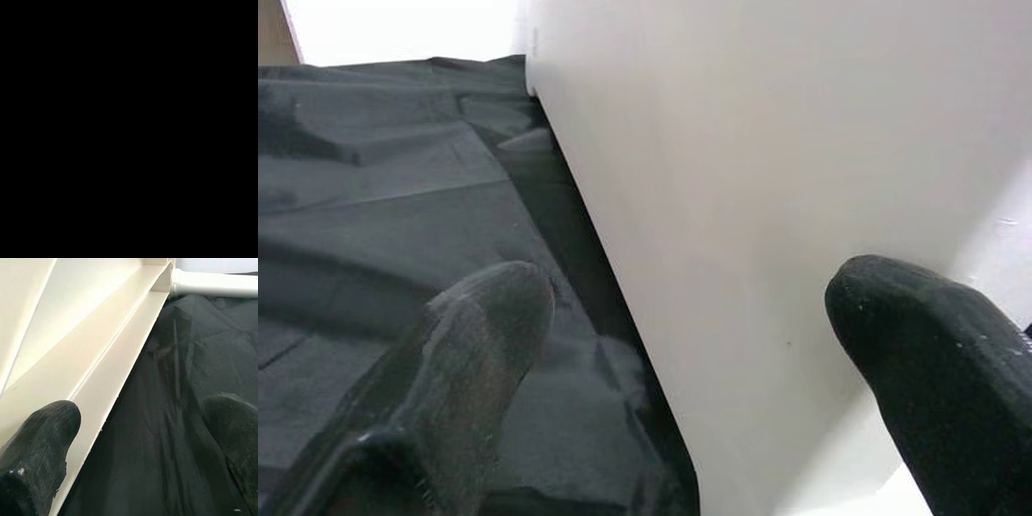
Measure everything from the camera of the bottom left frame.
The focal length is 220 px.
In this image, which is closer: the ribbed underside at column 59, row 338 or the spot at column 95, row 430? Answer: The spot at column 95, row 430, it seems.
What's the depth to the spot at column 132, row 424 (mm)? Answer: Somewhere near 182 mm.
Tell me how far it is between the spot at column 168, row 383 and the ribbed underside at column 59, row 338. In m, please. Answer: Roughly 0.117 m.
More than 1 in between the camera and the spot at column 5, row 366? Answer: Yes.
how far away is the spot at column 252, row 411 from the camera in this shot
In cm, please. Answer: Around 7.4 cm.
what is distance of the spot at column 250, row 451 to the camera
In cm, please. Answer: 7.1 cm.
